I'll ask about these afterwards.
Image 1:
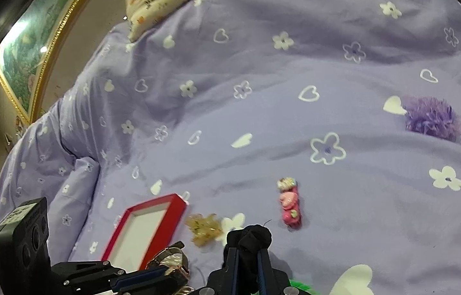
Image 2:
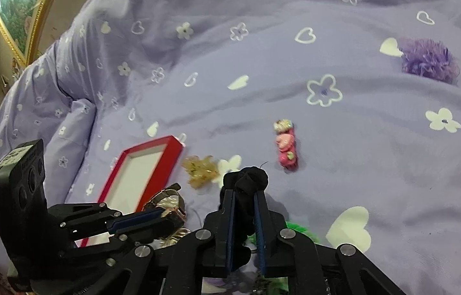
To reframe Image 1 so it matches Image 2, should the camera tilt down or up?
down
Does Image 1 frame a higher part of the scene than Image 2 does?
yes
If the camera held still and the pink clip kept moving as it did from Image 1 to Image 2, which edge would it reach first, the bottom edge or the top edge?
the top edge
